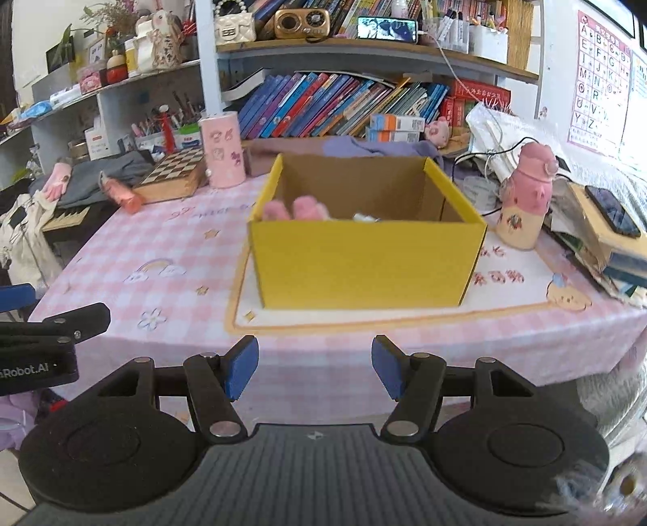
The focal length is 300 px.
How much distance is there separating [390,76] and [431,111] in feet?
0.553

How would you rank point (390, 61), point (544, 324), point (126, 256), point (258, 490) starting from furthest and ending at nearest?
point (390, 61), point (126, 256), point (544, 324), point (258, 490)

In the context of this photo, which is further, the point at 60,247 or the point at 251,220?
the point at 60,247

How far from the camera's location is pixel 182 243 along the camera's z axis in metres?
0.469

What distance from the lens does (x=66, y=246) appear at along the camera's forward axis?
1.999 ft

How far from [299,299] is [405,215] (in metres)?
0.267

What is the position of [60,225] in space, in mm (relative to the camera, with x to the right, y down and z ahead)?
(-619, -106, 546)

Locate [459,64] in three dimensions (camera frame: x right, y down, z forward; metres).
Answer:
(0.431, -0.598, 0.656)

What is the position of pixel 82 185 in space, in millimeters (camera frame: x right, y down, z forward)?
(-629, -229, 625)

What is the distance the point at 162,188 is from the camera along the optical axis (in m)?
0.587

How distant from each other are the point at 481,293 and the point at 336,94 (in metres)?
0.657

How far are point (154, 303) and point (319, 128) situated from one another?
666 mm

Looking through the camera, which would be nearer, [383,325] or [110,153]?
[383,325]

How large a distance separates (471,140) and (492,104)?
0.306 metres

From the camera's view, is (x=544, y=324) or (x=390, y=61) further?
(x=390, y=61)

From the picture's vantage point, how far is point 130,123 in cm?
85.4

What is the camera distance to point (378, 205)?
1.595 feet

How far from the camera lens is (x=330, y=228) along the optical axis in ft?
0.903

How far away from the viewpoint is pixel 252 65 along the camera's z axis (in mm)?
818

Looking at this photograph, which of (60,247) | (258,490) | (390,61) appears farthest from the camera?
(390,61)

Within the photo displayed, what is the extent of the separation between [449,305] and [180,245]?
0.410 meters

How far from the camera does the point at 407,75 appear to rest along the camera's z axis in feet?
2.409

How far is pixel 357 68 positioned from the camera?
785mm
